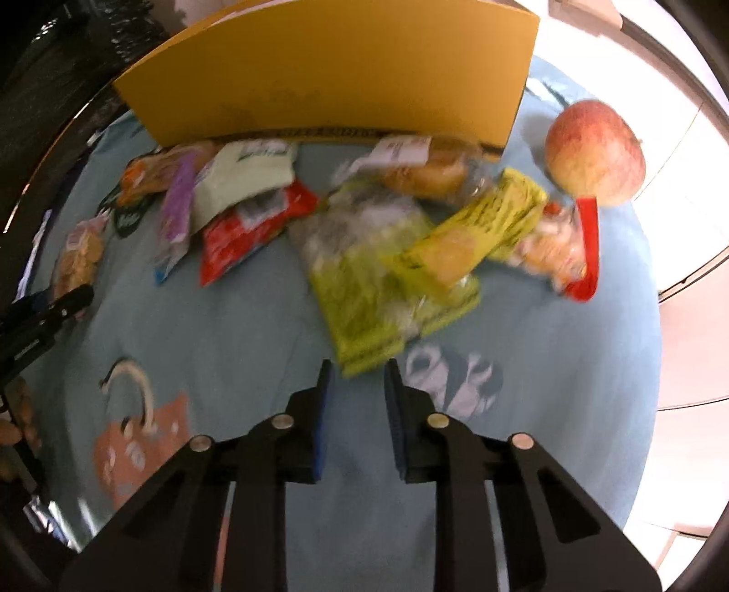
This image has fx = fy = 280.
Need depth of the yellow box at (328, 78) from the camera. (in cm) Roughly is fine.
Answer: 12 cm
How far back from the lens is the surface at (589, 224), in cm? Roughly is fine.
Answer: 15 cm
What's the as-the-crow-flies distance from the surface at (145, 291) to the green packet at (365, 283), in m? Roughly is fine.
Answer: 0.20 m
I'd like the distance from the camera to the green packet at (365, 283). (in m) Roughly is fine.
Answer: 0.16 m
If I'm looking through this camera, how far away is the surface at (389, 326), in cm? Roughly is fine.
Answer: 15 cm
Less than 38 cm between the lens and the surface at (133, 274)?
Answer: yes
